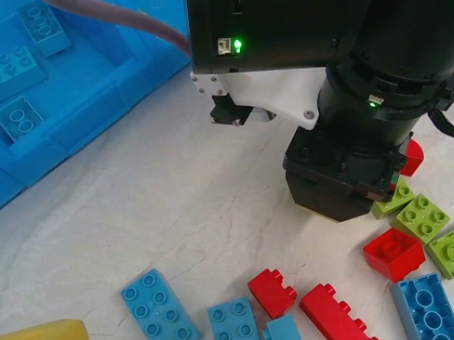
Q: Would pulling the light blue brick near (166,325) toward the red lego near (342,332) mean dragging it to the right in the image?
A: yes
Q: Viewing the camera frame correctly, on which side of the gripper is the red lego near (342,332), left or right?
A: right
